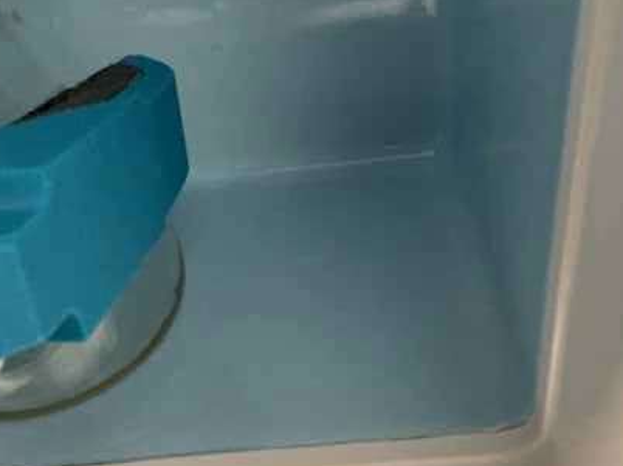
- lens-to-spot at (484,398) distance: 17.5 centimeters
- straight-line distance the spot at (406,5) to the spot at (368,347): 11.0 centimeters
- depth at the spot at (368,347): 19.3 centimeters
